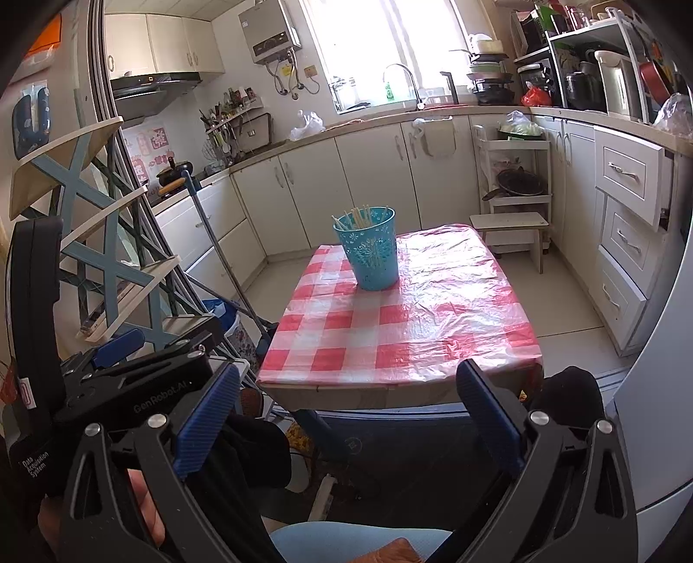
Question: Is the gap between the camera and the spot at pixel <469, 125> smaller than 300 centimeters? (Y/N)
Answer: Y

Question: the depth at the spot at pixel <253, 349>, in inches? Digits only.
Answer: 42

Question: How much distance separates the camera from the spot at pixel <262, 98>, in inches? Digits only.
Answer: 63

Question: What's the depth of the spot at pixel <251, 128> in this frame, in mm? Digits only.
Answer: 1691

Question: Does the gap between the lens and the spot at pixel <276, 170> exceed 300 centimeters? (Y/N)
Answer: N

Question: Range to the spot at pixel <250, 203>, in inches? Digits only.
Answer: 65

